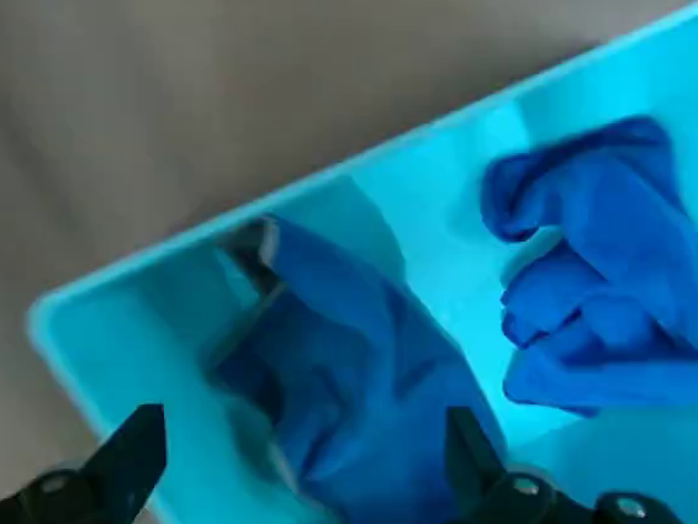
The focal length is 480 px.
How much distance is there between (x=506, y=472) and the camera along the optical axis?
104mm

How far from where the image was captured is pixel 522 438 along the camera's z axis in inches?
12.20

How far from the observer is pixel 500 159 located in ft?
0.871

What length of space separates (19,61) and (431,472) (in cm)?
30.8

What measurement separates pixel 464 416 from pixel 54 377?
247mm

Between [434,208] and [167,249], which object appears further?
[434,208]

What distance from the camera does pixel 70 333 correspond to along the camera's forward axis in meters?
0.177

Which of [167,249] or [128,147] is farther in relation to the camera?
[128,147]

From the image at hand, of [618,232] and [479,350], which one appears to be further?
[479,350]

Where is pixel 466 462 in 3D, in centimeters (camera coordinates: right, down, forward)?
(2.8, 4.8, 11.5)

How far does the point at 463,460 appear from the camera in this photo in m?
0.119

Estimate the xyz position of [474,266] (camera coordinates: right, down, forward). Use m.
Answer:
(0.072, 0.003, 0.279)

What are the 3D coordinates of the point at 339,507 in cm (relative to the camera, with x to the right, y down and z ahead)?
(-0.5, 14.1, 27.5)

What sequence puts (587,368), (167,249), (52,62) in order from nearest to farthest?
(167,249) < (52,62) < (587,368)

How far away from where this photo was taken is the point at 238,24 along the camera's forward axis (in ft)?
0.778

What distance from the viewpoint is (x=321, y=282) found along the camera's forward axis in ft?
0.773

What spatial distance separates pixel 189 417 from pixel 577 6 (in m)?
0.292

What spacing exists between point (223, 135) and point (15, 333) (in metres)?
0.163

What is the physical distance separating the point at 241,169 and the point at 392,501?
0.204 m

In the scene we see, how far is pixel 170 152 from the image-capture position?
0.249 metres

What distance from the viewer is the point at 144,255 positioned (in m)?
0.181

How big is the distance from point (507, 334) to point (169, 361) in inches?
7.59

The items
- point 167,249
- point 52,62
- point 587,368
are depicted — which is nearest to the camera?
point 167,249
